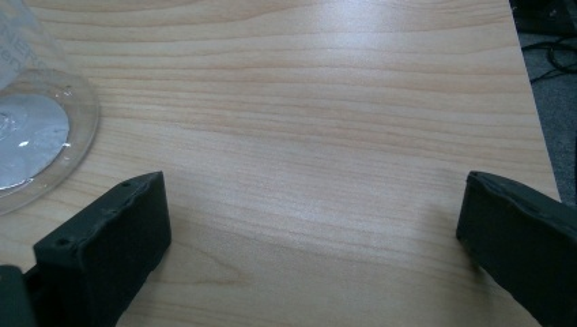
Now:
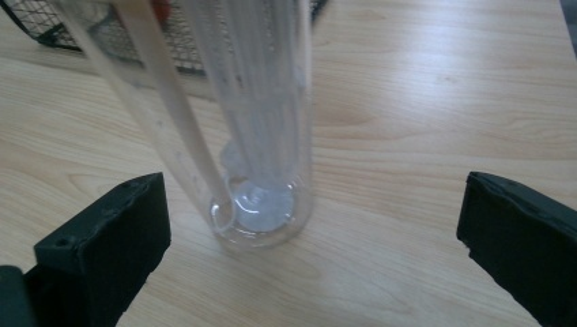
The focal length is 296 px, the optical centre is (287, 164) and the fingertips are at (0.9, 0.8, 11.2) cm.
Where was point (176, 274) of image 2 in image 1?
out of view
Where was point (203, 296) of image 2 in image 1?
out of view
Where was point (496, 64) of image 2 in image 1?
out of view
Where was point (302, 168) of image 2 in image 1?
[76, 73]
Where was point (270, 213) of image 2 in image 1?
[18, 155]
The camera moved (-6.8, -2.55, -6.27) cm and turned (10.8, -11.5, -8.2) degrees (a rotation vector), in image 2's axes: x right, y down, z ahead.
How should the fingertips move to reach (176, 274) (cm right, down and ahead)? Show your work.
In image 1: out of view, so can't triangulate
Depth ≈ 17.8 cm
Right of the camera = (x - centre x) * depth / focal length = (176 - 287) * 17.8 / 296 = -6.7 cm
Down from the camera = (y - centre y) * depth / focal length = (274 - 164) * 17.8 / 296 = 6.6 cm
From the fingertips = (right, down, depth) - fingertips = (-6.7, 6.6, 17.8) - (0.9, 0.8, 11.2) = (-7.6, 5.8, 6.6) cm
Between the fingers? no
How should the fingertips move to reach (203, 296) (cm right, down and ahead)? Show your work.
In image 1: out of view, so can't triangulate
Depth ≈ 16.8 cm
Right of the camera = (x - centre x) * depth / focal length = (203 - 287) * 16.8 / 296 = -4.8 cm
Down from the camera = (y - centre y) * depth / focal length = (296 - 164) * 16.8 / 296 = 7.5 cm
From the fingertips = (right, down, depth) - fingertips = (-4.8, 7.5, 16.8) - (0.9, 0.8, 11.2) = (-5.7, 6.7, 5.6) cm
Between the fingers? no
